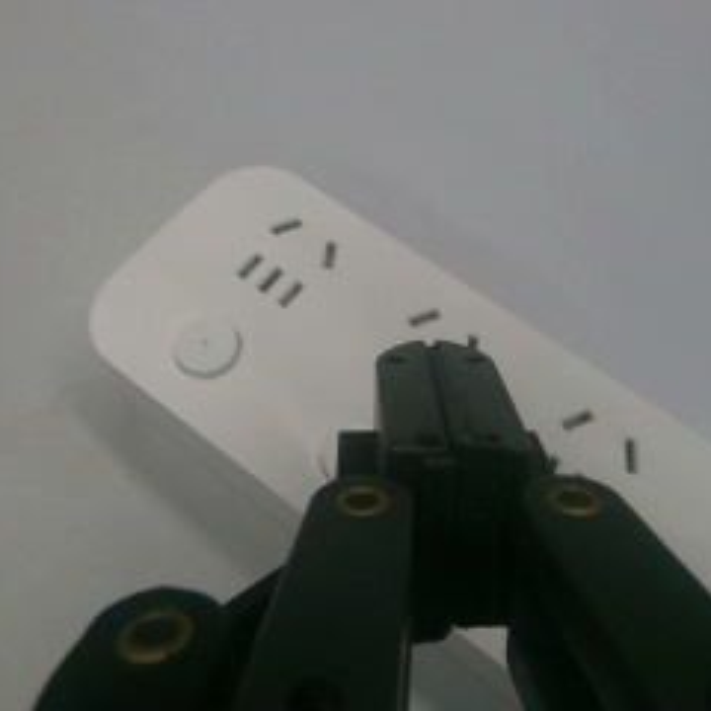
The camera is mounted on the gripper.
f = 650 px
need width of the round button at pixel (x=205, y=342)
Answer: 1.5cm.
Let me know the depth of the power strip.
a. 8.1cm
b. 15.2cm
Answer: b
